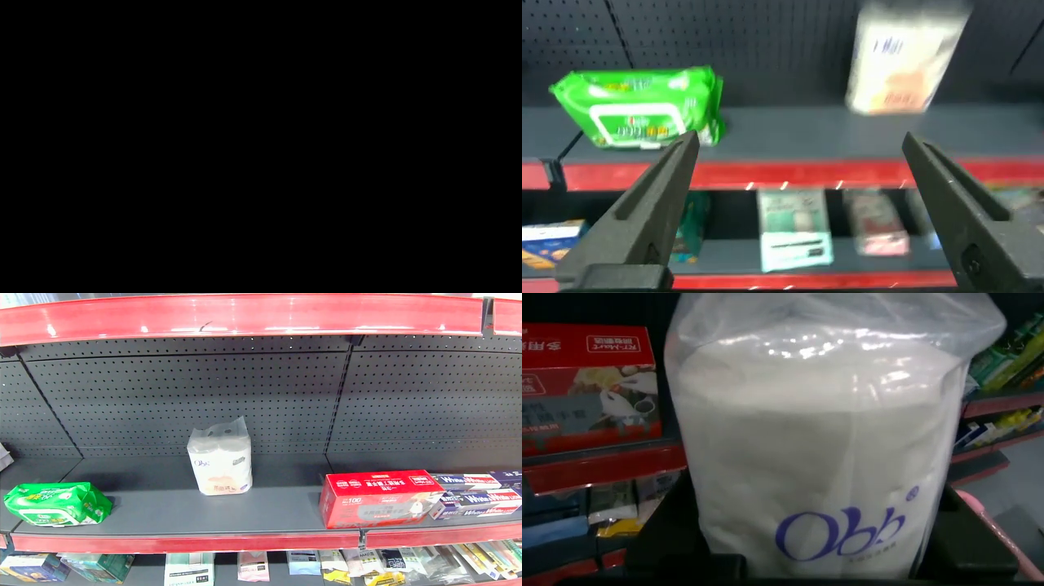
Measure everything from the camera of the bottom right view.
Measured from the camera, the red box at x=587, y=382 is 0.25 m away.
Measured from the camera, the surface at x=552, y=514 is 0.60 m away.
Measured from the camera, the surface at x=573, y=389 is 0.25 m away.
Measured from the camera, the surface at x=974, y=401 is 0.71 m away.
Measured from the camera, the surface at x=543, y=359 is 0.23 m away.
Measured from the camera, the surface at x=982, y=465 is 1.77 m away.
